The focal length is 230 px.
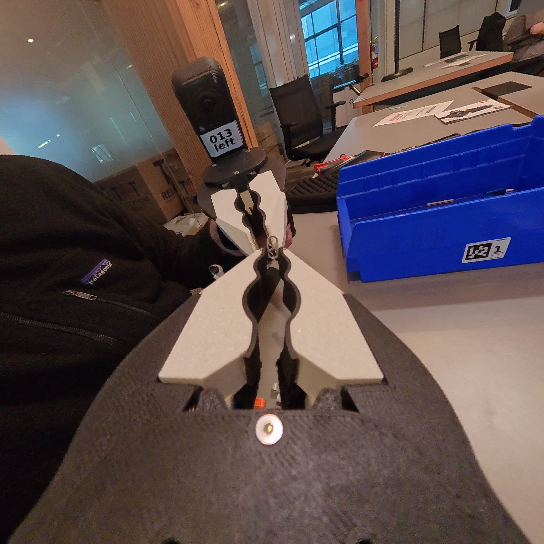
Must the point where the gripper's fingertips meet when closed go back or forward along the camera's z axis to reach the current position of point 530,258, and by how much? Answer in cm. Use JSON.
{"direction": "forward", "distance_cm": 10.9}

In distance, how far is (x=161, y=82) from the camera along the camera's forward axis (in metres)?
0.537

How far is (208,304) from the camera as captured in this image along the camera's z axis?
0.290 feet

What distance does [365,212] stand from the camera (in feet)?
1.465

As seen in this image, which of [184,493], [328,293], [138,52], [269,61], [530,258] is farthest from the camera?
[269,61]

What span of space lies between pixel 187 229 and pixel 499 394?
248.0 centimetres

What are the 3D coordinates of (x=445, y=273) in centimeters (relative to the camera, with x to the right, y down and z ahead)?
(22.3, 0.2, 29.4)

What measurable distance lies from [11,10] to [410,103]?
271.1 centimetres

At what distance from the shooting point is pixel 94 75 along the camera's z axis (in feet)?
6.390

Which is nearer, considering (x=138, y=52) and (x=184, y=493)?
(x=184, y=493)

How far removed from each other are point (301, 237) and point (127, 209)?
0.320m

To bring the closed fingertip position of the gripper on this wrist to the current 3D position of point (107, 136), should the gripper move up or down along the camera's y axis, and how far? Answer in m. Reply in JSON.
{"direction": "up", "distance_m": 1.232}

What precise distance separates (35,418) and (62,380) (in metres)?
0.031

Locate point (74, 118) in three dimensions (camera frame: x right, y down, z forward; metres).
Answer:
(-1.648, -1.286, 1.909)

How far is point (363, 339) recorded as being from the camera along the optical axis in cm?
7.5

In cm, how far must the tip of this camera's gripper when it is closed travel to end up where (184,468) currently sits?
12.2

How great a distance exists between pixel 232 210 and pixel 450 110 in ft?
3.986

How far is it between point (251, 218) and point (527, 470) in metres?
0.283

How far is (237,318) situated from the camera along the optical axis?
0.271 ft

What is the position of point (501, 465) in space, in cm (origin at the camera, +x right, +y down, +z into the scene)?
(15.7, 13.2, 15.6)

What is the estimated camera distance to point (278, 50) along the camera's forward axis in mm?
3965

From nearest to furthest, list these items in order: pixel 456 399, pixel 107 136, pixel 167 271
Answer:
pixel 456 399, pixel 167 271, pixel 107 136

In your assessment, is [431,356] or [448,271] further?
[448,271]

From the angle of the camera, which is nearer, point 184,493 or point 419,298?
point 184,493

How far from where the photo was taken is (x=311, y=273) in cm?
10.8

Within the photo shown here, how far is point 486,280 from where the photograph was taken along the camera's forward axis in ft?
0.880

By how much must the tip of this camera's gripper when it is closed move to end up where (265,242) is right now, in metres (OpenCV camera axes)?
(-0.008, -0.018, 0.108)
